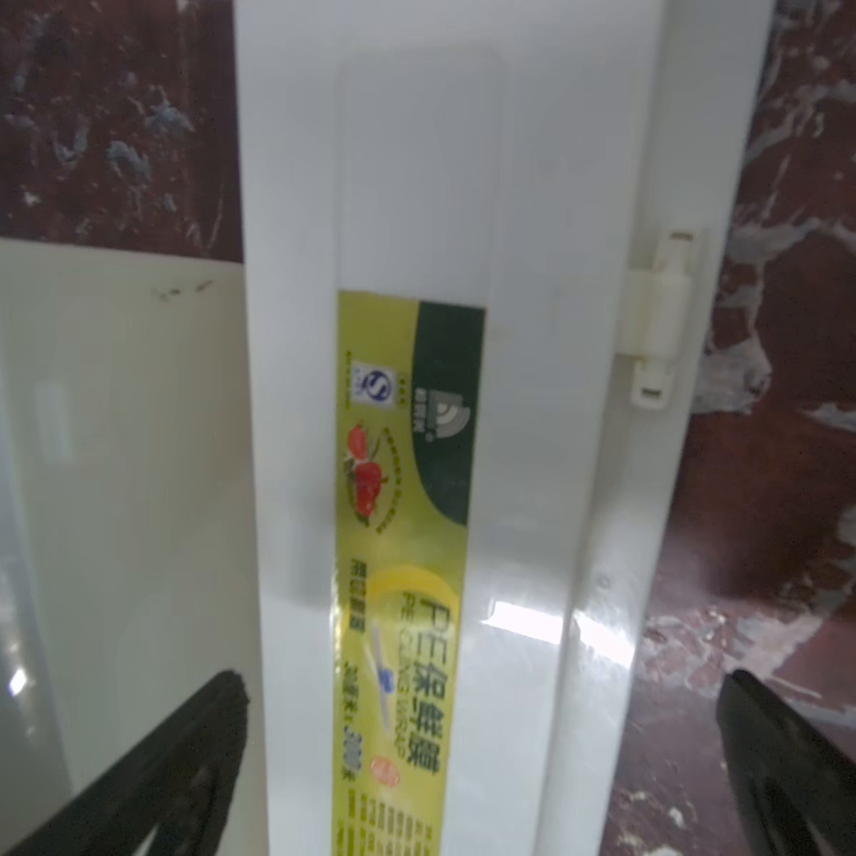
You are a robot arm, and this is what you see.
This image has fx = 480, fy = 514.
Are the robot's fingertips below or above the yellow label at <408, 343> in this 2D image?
below
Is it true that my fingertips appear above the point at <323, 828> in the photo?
yes
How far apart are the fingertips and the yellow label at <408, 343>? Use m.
0.066 m
